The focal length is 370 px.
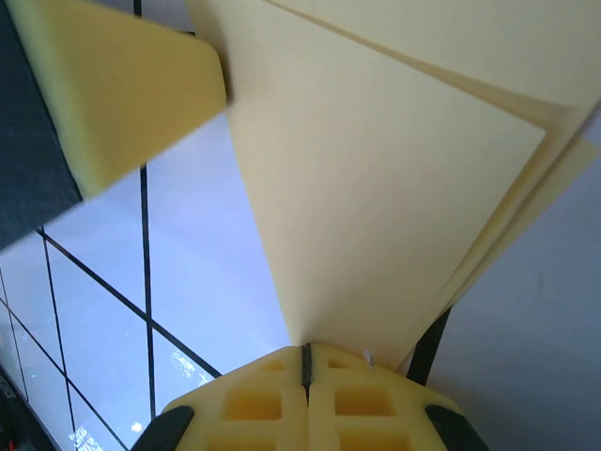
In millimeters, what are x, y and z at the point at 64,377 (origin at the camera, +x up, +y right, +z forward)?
(-96, -153, 238)

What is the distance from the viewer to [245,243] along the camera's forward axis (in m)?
0.10

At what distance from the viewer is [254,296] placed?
0.10m

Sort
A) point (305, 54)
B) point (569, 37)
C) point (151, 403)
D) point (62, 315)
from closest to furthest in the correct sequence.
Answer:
point (569, 37)
point (305, 54)
point (151, 403)
point (62, 315)

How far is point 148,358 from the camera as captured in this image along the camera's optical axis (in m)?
0.15

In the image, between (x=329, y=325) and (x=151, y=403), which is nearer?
(x=329, y=325)

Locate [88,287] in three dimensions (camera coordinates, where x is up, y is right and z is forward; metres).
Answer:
(-0.028, -0.101, 0.175)

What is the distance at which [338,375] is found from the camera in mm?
74

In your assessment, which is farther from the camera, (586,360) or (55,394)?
(55,394)

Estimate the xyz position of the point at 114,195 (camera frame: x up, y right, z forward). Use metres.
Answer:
(0.013, -0.069, 0.138)

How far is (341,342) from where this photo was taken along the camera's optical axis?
87 mm

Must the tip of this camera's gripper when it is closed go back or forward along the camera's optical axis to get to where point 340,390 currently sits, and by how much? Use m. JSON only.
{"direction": "back", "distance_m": 0.023}

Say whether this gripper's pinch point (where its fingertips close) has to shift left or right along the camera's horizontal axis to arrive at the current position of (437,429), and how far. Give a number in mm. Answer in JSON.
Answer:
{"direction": "right", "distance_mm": 19}

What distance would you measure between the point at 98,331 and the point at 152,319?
0.193 feet

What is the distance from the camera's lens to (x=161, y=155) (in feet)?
0.37

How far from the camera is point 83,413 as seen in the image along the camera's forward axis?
0.759ft

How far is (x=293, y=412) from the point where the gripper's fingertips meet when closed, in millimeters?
32

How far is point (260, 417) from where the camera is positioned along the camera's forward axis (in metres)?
0.07

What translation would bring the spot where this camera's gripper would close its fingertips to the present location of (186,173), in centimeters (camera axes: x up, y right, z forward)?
(5.1, -3.5, 1.5)

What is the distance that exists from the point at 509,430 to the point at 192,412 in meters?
0.06

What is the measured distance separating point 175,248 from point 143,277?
0.03 metres

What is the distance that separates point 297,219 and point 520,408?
5.6 centimetres

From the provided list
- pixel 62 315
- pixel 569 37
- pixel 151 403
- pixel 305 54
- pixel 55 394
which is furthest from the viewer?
pixel 55 394

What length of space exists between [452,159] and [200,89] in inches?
2.07

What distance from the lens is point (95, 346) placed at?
0.619ft
